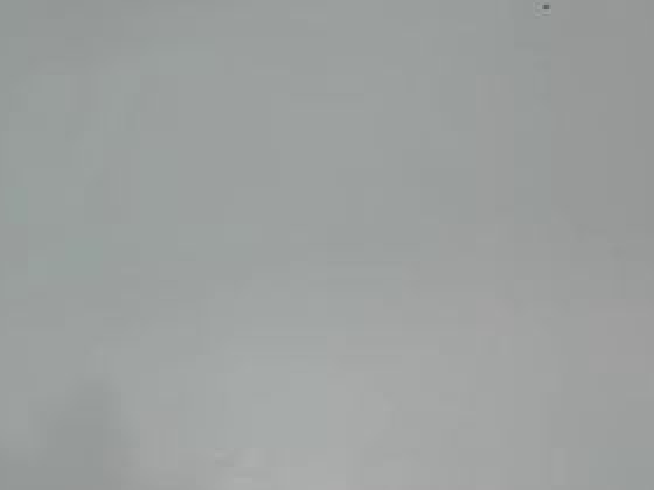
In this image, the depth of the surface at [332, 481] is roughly 0.386 metres.
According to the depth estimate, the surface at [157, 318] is 0.422 metres from the camera.
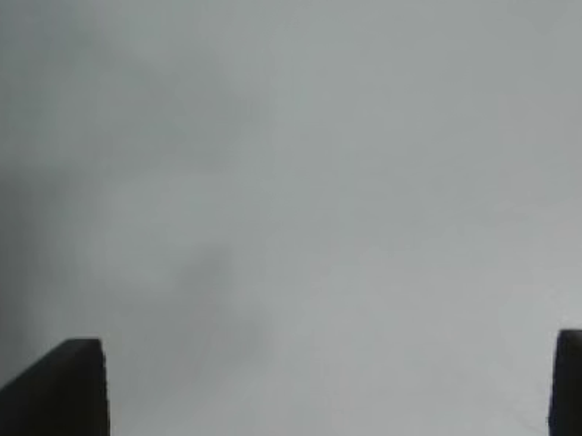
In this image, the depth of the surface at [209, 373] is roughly 0.407 metres.
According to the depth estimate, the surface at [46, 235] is 0.410 metres from the camera.
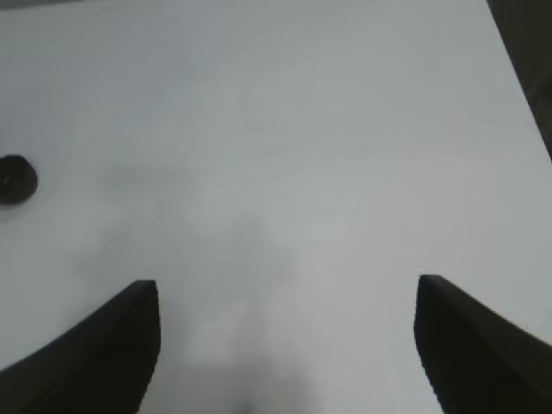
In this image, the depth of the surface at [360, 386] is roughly 0.311 metres.
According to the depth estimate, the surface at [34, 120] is 0.462 metres from the camera.
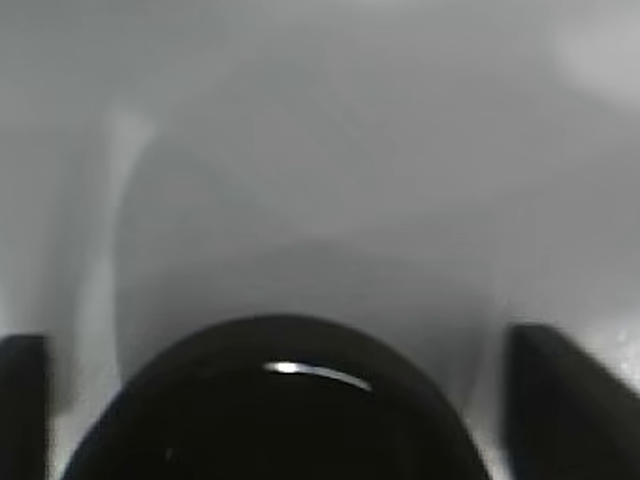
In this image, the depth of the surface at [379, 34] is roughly 0.138 metres.
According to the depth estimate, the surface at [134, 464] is 0.126 metres from the camera.
